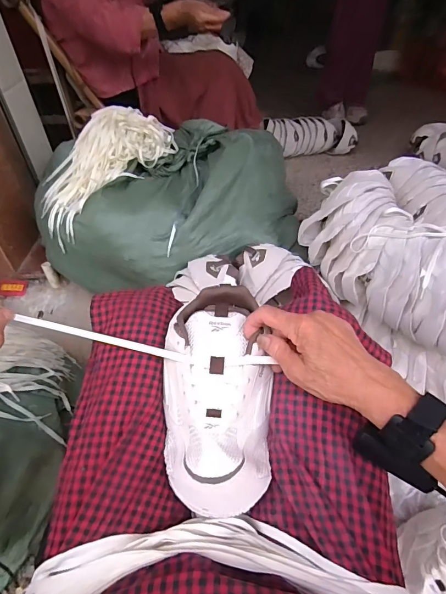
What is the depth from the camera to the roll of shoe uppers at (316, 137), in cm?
154.4
